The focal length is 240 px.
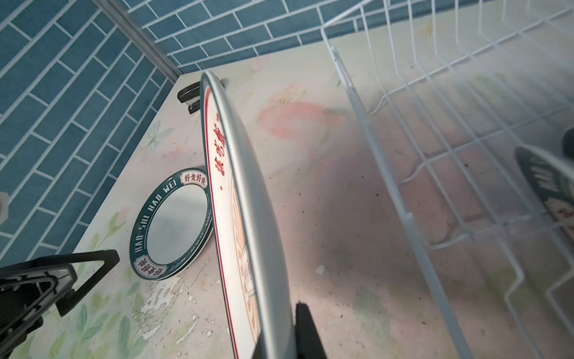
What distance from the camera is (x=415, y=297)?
227 mm

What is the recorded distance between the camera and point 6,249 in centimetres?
48.3

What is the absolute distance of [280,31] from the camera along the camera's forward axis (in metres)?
0.533

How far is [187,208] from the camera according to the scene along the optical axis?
0.403 meters

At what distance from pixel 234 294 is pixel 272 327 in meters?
0.143

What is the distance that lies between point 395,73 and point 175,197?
40.7 centimetres

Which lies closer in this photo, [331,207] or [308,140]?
[331,207]

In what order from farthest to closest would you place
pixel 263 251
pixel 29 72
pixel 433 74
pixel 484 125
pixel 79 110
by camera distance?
pixel 79 110
pixel 29 72
pixel 433 74
pixel 484 125
pixel 263 251

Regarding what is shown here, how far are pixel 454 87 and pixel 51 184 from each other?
0.792m

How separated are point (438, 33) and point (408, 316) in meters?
0.369

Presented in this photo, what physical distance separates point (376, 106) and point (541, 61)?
17.8cm

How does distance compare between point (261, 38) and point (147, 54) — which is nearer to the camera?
point (261, 38)

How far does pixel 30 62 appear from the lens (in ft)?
1.654

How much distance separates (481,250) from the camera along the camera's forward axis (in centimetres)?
22.1

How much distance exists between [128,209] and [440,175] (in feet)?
1.878

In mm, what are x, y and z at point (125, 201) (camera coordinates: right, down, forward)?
(-360, 47, 531)

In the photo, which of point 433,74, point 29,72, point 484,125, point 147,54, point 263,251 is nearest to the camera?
point 263,251

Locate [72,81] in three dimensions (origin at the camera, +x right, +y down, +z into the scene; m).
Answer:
(-0.508, -0.217, 0.563)

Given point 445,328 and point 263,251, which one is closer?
point 263,251

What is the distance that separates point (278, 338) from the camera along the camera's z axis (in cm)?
6.3

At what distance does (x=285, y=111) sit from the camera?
0.431m

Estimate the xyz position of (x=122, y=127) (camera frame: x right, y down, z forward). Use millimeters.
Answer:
(-455, -134, 659)

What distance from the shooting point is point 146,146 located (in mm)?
609
